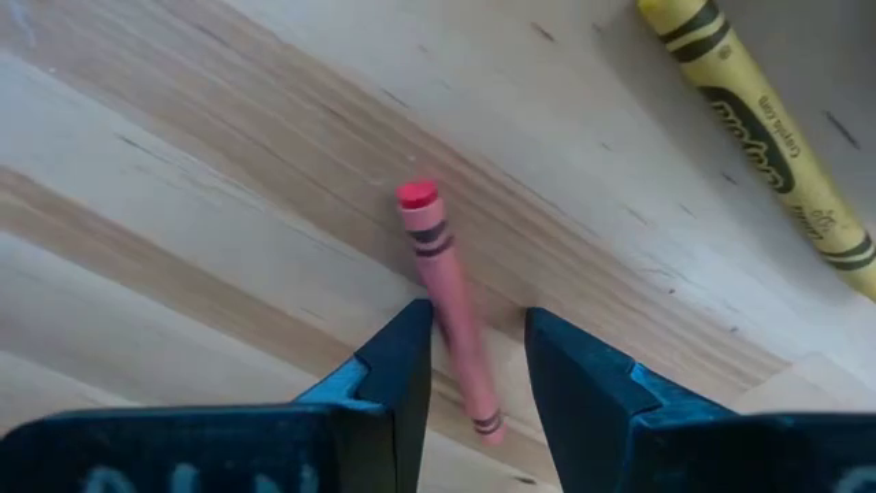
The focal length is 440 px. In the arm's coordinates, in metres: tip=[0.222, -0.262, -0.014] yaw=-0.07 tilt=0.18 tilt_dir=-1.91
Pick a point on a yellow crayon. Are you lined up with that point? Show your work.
Yellow crayon: at (760, 125)
Going straight down, the gripper lands at: (489, 322)
Offset right in the image ≈ 0.040 m
Offset up in the image ≈ 0.052 m
Image right, in the arm's axes = (cos(yaw), sin(yaw)) = (cos(-0.07), sin(-0.07)) = (0.998, -0.070)
Image up, in the arm's axes = (-sin(yaw), cos(yaw)) = (0.070, 0.998)
Move = offset right · image right + offset up · image up = 0.040 · (0.998, -0.070) + 0.052 · (0.070, 0.998) = (0.044, 0.049) m
Target = tip + move = (0.222, -0.262) + (0.044, 0.049) = (0.266, -0.213) m
Length of the move = √(0.044² + 0.049²) = 0.066 m
Lined up (within 0.02 m)? 0.066 ≥ 0.02, so no
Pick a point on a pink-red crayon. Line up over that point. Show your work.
Pink-red crayon: at (445, 293)
Going straight down, the gripper lands at: (489, 322)
Offset right in the image ≈ -0.010 m
Offset up in the image ≈ 0.016 m
Image right, in the arm's axes = (cos(yaw), sin(yaw)) = (cos(-0.07), sin(-0.07)) = (0.998, -0.070)
Image up, in the arm's axes = (-sin(yaw), cos(yaw)) = (0.070, 0.998)
Move = offset right · image right + offset up · image up = -0.010 · (0.998, -0.070) + 0.016 · (0.070, 0.998) = (-0.009, 0.017) m
Target = tip + move = (0.222, -0.262) + (-0.009, 0.017) = (0.213, -0.245) m
Length of the move = √((-0.009)² + 0.017²) = 0.019 m
Lined up already (within 0.02 m)? 0.019 < 0.02, so yes
